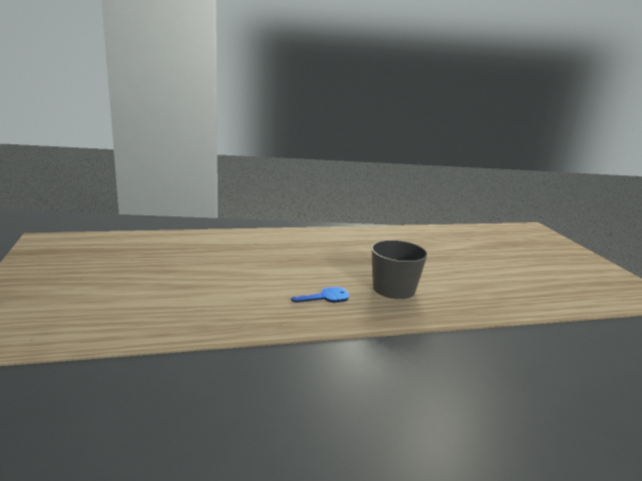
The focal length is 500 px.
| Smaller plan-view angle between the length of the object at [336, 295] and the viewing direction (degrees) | 68 deg |
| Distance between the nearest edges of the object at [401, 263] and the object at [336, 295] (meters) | 0.030 metres |
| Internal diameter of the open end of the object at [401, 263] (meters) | 0.052 metres |
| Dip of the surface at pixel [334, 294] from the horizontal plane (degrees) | 1 deg |
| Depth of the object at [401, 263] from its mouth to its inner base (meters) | 0.035 metres |
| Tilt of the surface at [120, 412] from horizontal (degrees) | 0 deg |
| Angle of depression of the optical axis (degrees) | 22 deg |
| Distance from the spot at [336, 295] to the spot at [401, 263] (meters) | 0.069 metres |
